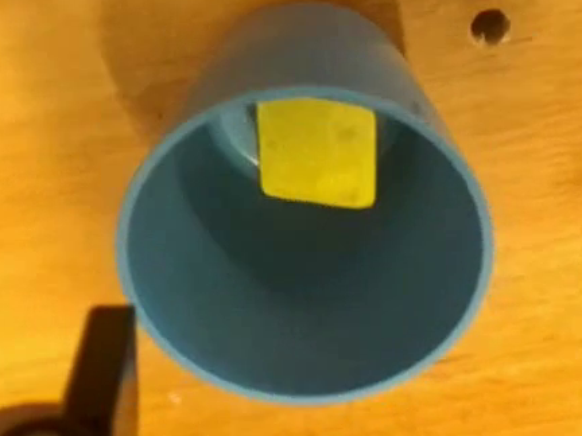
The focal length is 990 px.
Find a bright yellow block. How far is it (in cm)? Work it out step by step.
Position in the image: (317, 154)
Endpoints: (256, 154), (377, 154)
Span in pixels = 377 - 256 = 121 px
Actual span ≈ 2.9 cm
Distance = focal length × actual span / span in pixels = 990 × 2.9 / 121 = 23.7 cm
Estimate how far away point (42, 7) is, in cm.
26.0
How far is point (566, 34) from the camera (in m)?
0.254
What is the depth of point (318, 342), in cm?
22.5
